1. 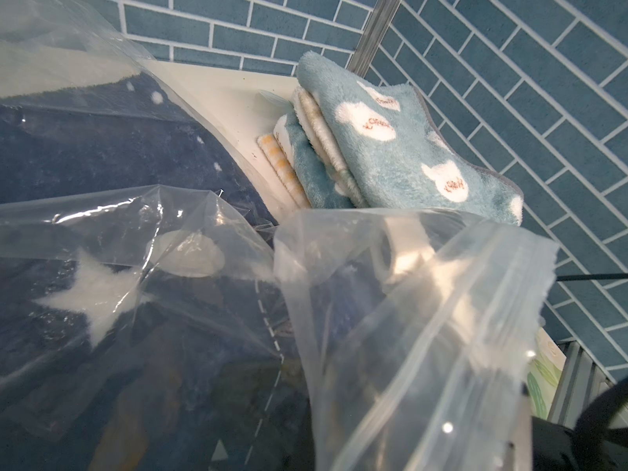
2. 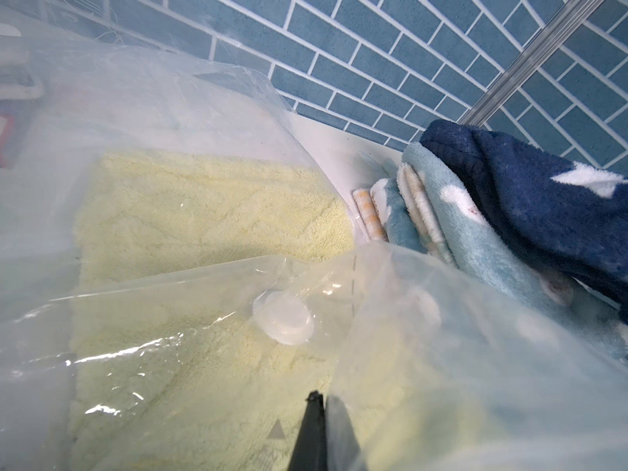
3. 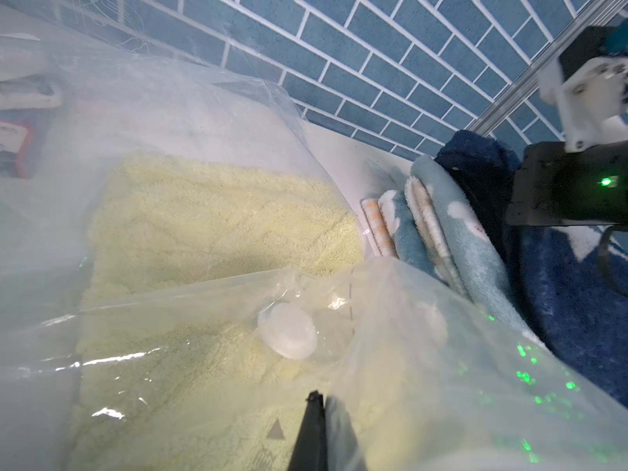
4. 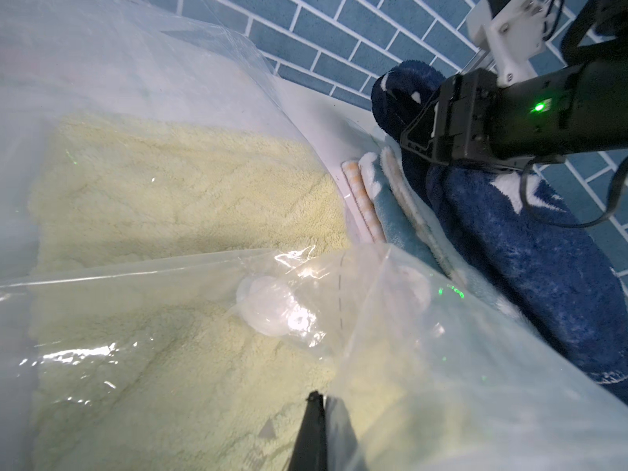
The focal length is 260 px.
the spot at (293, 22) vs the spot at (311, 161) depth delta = 2.4 in
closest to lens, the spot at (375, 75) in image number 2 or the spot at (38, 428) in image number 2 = the spot at (38, 428) in image number 2
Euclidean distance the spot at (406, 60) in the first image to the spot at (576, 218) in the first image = 17.2 in
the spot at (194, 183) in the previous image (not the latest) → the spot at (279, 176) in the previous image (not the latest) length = 3.2 in
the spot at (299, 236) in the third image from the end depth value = 10.0 in
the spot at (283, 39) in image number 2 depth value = 16.1 in
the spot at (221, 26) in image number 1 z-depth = 17.7 in
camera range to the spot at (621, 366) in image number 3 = 8.3 in
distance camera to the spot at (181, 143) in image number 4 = 10.7 in
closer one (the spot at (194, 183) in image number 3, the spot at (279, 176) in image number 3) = the spot at (194, 183) in image number 3
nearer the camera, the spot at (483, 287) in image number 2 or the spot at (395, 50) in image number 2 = the spot at (483, 287) in image number 2
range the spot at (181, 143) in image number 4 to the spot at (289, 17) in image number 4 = 10.7 in
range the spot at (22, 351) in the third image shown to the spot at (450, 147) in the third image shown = 15.6 in
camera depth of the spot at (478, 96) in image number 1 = 19.6 in
